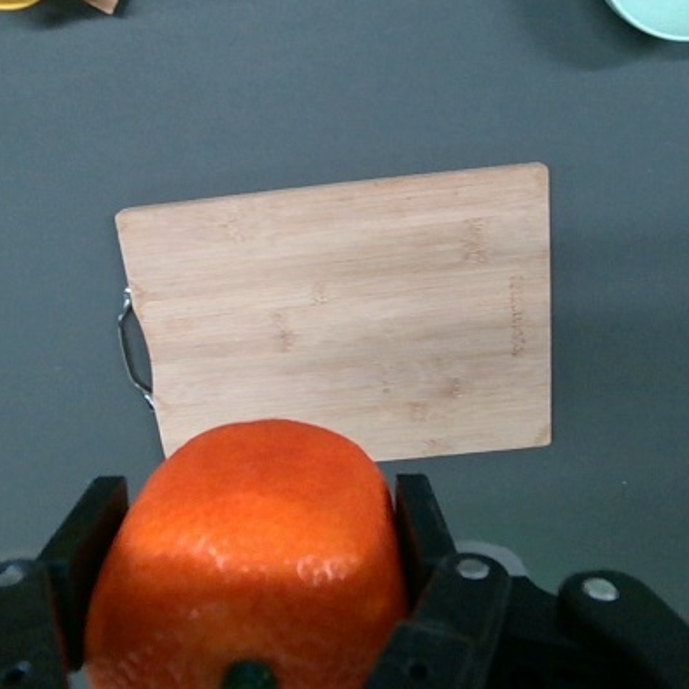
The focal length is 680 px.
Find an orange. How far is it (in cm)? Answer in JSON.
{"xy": [251, 566], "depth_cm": 11.7}
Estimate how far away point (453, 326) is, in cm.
53.9
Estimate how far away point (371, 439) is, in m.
0.573
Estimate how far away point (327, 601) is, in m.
0.116
